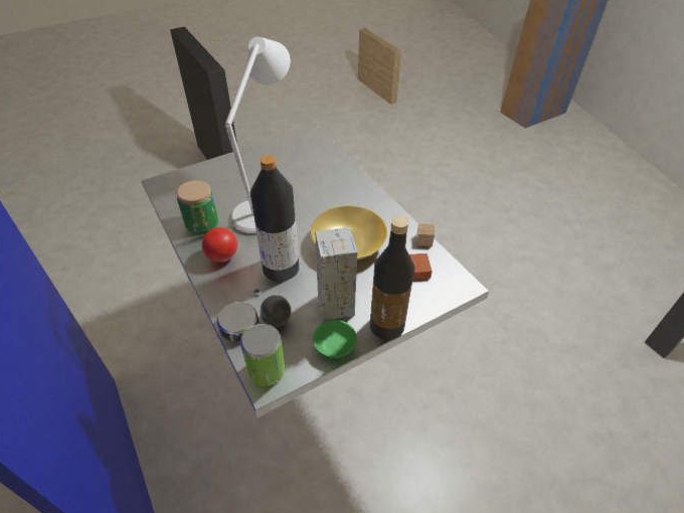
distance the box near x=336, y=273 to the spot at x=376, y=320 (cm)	13
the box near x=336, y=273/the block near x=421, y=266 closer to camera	box
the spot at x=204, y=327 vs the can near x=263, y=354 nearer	can near x=263, y=354
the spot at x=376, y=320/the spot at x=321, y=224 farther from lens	spot at x=321, y=224
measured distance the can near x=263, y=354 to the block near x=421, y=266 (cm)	45
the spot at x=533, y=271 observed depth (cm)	231
